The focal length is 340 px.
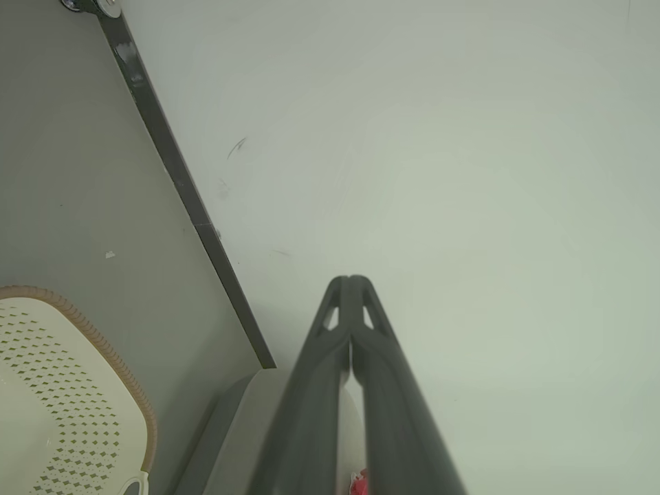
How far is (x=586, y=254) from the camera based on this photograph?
662mm

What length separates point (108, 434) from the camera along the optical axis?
429 millimetres

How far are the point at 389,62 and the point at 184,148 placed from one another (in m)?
0.44

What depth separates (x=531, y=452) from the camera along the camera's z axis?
1.10 m

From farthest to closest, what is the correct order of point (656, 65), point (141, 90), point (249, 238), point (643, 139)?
point (249, 238) → point (141, 90) → point (643, 139) → point (656, 65)

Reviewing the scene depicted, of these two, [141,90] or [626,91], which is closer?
[626,91]

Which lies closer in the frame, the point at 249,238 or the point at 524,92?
the point at 524,92

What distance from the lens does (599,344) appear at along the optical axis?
0.78 m

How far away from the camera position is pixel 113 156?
593mm

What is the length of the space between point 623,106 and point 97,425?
35.97 inches

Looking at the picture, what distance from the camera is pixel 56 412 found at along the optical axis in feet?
1.41

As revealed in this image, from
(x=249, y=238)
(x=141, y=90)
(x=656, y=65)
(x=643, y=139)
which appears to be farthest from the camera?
(x=249, y=238)

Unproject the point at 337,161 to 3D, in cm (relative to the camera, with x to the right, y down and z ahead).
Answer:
(1.7, -17.0, 65.0)

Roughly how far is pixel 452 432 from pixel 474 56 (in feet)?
3.64

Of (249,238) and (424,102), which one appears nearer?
(424,102)

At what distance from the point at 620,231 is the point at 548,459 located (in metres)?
0.94

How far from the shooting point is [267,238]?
0.79 m

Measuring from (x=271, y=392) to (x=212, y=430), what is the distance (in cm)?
13.4

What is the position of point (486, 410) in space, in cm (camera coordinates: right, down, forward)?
(48.6, 50.9, 100.8)

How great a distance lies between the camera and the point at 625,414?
2.988 ft

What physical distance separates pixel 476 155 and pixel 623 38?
278 millimetres

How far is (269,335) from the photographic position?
96.4 cm

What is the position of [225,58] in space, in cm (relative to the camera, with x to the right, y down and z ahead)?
(-18.2, -33.1, 58.1)
